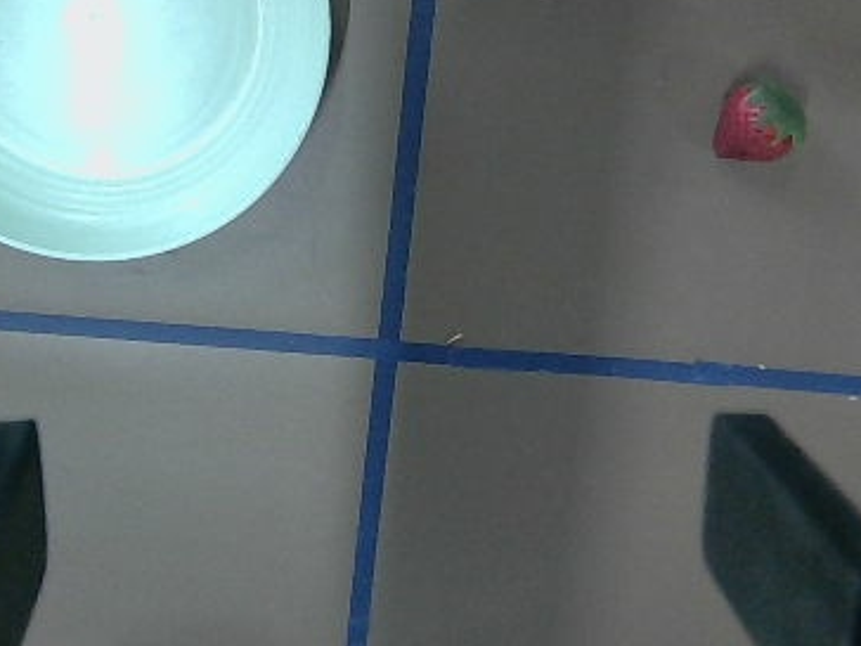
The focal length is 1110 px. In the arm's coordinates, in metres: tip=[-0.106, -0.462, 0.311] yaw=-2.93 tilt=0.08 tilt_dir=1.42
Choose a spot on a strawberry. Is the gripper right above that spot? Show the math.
Strawberry: at (760, 126)
Where the gripper would land: (359, 54)
Error right in the image: about 0.154 m
Error up in the image: about -0.025 m
Image right, in the arm's axes = (cos(yaw), sin(yaw)) = (cos(-2.93), sin(-2.93)) = (-0.978, -0.210)
Image up, in the arm's axes = (-sin(yaw), cos(yaw)) = (0.210, -0.978)
Move = error right * image right + error up * image up = 0.154 * (-0.978, -0.210) + (-0.025) * (0.210, -0.978) = (-0.156, -0.008) m
Goal = tip + move = (-0.106, -0.462) + (-0.156, -0.008) = (-0.262, -0.470) m
Length of the move = sqrt((-0.156)^2 + (-0.008)^2) = 0.156 m
Lined up (within 0.02 m)? 0.156 >= 0.02, so no
